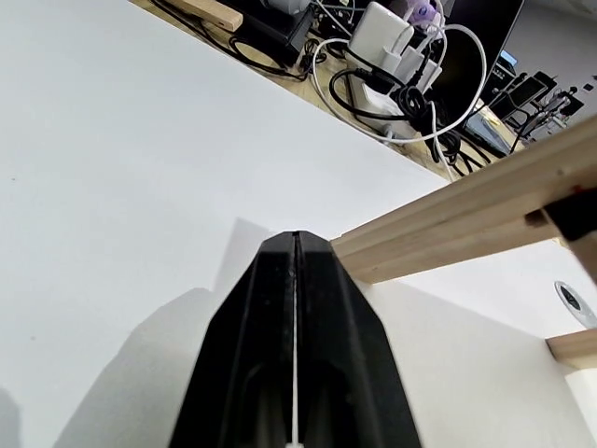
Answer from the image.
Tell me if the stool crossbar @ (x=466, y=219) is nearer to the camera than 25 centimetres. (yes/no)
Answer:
yes
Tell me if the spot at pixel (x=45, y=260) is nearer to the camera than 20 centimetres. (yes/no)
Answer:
yes
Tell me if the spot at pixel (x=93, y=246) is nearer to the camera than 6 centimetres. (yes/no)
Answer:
no
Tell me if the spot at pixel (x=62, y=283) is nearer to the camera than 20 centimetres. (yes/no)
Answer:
yes
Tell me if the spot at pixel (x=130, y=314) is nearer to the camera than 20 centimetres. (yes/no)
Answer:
yes
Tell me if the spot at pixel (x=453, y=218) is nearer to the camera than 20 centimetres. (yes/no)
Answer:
yes
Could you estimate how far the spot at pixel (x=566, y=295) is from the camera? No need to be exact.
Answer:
approx. 29 centimetres
